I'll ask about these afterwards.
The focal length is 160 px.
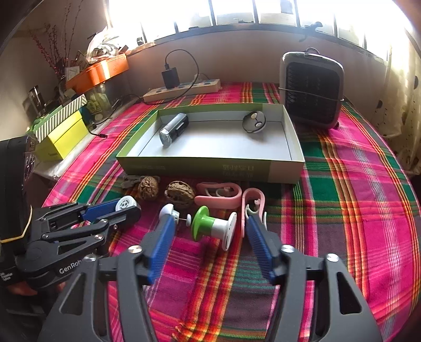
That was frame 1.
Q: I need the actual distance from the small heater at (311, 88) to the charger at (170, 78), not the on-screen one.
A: About 40.9 centimetres
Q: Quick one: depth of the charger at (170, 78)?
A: About 43.1 centimetres
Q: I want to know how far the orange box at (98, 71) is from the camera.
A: About 35.7 centimetres
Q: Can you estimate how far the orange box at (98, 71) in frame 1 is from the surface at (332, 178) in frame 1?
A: About 66.0 centimetres
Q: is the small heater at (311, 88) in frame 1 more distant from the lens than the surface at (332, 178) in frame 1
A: Yes
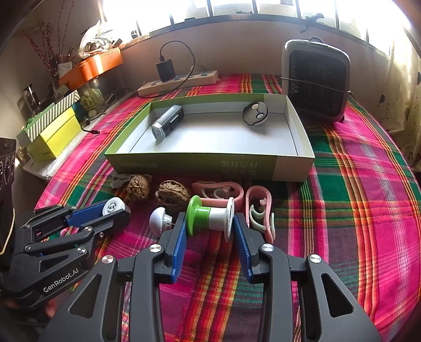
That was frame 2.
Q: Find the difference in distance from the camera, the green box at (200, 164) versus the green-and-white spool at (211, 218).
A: About 5.1 centimetres
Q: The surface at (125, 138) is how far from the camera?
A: About 21.4 centimetres
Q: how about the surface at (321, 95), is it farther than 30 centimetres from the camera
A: No
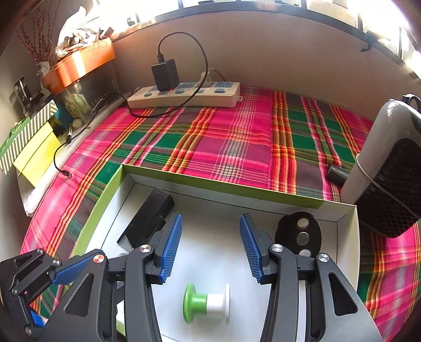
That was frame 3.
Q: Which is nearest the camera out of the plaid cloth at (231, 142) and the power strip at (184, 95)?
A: The plaid cloth
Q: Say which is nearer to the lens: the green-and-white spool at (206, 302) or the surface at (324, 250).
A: The green-and-white spool at (206, 302)
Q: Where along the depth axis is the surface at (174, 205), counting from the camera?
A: About 16.1 centimetres
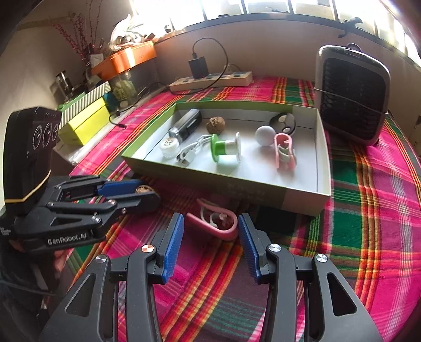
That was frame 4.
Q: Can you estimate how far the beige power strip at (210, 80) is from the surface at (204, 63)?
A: About 7.6 centimetres
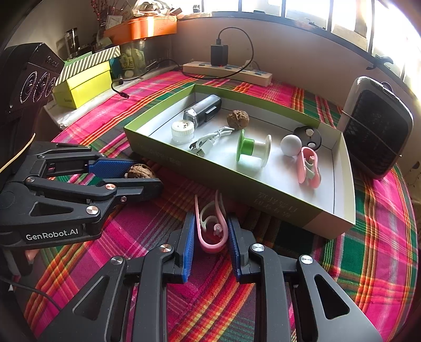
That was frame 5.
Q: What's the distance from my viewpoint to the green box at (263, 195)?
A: About 11.6 centimetres
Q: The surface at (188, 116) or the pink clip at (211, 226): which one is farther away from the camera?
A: The surface at (188, 116)
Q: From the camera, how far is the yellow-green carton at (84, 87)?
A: About 29.4 centimetres
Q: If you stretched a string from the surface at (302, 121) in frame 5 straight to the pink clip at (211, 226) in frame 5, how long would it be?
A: About 18.5 centimetres
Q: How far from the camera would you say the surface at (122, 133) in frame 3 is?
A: About 27.1 centimetres
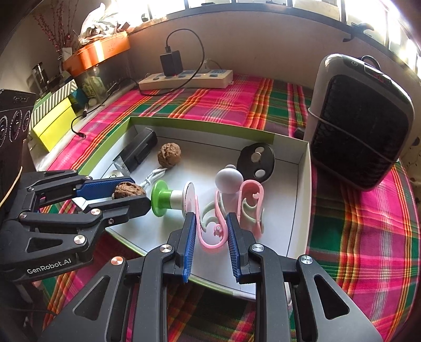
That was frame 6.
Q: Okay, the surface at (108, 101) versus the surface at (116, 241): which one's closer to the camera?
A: The surface at (116, 241)
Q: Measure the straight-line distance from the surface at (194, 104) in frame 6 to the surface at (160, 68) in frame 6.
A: About 30.8 centimetres
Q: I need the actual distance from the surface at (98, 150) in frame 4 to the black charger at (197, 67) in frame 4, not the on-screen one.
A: About 35.4 centimetres
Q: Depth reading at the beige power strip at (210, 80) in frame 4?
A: About 39.0 centimetres
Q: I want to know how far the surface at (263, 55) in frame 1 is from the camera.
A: About 39.4 centimetres
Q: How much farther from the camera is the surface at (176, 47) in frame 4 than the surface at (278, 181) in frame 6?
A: 29.0 centimetres
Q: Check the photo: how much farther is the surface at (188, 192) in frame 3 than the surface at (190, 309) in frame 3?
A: About 8.0 centimetres
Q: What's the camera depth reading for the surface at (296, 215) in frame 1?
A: About 14.3 centimetres
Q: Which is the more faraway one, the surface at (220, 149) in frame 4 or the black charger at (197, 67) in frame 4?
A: The black charger at (197, 67) in frame 4
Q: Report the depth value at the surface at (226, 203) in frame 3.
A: About 15.4 centimetres
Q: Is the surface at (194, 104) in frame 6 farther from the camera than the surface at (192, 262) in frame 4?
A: Yes
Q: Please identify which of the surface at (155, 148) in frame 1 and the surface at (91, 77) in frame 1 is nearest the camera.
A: The surface at (155, 148) in frame 1
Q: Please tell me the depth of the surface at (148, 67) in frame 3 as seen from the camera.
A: About 35.6 centimetres
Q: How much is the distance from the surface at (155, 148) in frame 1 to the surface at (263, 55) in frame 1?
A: About 45.4 centimetres
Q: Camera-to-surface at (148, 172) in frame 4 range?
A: About 19.3 centimetres
